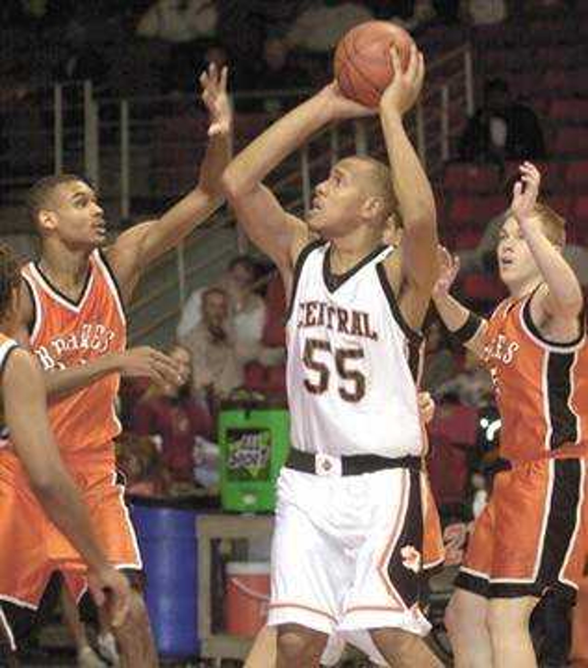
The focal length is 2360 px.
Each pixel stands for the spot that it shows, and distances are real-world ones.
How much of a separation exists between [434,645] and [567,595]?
2.28 metres

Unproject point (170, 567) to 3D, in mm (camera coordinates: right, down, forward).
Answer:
(-607, 1152, 11641)

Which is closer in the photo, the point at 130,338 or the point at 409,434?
the point at 409,434

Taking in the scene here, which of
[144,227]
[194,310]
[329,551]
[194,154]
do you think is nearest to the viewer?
[329,551]

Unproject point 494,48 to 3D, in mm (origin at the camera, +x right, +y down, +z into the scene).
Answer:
(1566, -2231, 18422)

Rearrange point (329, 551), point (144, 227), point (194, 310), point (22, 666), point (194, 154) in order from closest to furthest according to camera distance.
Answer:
point (329, 551)
point (144, 227)
point (22, 666)
point (194, 310)
point (194, 154)

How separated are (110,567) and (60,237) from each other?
2.80m

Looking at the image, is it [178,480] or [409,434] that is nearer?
[409,434]

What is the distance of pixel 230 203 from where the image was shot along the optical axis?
8094 millimetres

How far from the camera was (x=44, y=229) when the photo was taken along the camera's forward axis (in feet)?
28.3

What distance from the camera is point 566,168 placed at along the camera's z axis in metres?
16.2

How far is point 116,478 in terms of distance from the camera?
843 centimetres

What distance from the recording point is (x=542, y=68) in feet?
59.7

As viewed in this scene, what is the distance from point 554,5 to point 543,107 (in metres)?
1.63

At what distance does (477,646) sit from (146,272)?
8914 millimetres

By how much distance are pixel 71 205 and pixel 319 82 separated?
10.1 metres

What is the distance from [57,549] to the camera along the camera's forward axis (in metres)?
8.24

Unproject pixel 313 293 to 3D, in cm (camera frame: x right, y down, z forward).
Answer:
(6, -13, 762)

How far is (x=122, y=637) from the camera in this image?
8.04 metres

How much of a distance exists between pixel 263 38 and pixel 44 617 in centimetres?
994

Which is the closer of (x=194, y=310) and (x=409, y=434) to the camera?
(x=409, y=434)

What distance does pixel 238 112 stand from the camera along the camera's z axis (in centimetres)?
1809

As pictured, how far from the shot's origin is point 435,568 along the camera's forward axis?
27.2 ft
